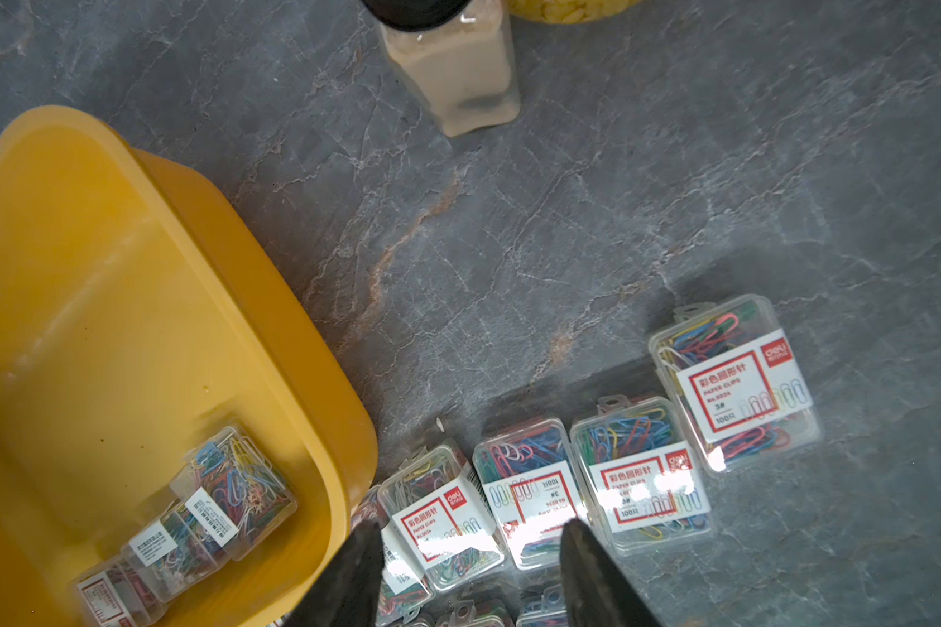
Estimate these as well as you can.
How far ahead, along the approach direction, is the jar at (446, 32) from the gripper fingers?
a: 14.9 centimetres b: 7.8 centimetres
b
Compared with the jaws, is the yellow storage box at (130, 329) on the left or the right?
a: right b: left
b
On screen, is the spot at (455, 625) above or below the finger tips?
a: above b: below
b
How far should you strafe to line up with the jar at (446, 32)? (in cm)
left 0.9 centimetres
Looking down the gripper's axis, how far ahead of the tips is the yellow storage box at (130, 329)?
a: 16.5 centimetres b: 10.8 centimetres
a
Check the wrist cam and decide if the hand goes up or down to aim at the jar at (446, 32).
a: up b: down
a
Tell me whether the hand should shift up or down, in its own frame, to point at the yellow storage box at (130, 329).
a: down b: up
a
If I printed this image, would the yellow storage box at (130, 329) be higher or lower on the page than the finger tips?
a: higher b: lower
a
